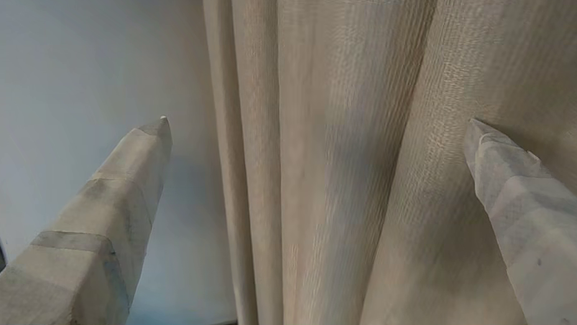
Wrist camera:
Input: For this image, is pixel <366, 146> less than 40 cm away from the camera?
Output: Yes
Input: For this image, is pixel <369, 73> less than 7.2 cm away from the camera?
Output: No
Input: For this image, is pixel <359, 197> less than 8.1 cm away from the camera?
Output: No
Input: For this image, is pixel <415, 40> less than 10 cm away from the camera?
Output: No
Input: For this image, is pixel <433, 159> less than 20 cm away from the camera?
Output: Yes
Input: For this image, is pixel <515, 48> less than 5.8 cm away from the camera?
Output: No
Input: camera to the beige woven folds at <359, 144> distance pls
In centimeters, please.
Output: 17.8 cm
